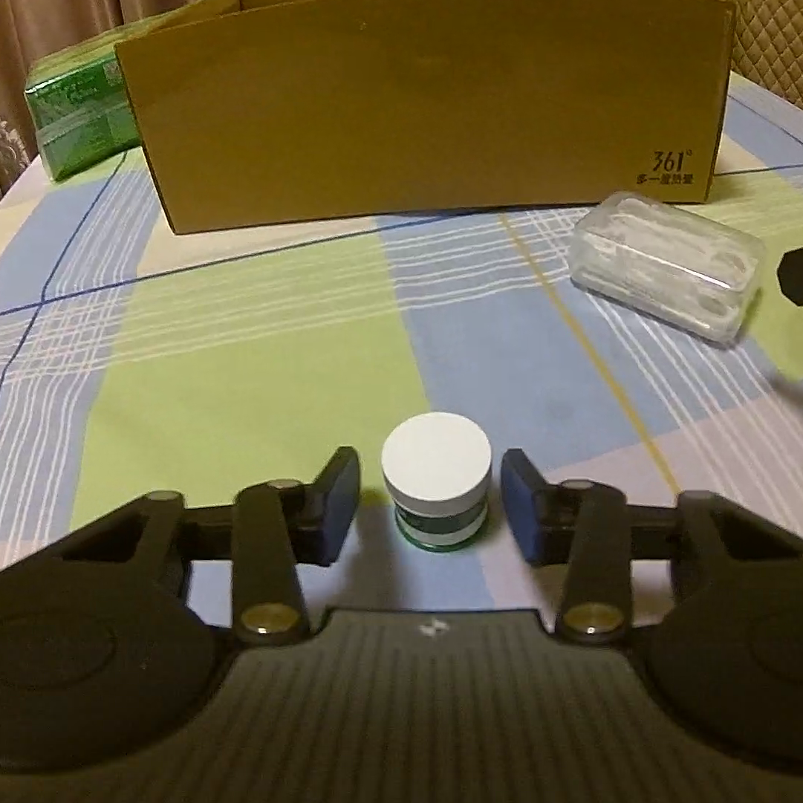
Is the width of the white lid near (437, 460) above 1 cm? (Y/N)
Y.
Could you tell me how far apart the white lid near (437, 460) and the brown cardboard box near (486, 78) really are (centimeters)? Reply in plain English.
About 19.9 cm, straight-line.
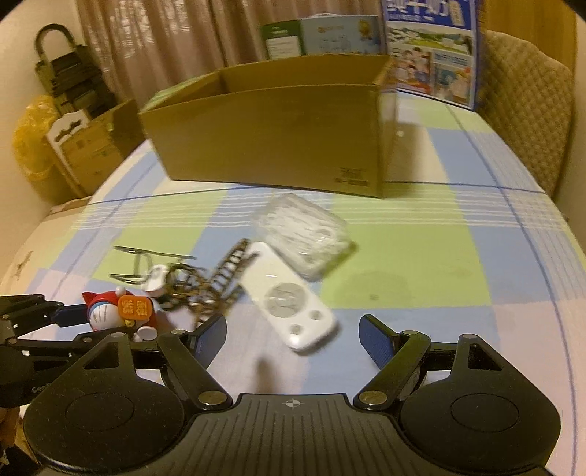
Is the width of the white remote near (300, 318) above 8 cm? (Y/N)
N.
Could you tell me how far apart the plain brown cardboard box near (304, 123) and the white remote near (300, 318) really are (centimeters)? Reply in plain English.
About 18.8 cm, straight-line.
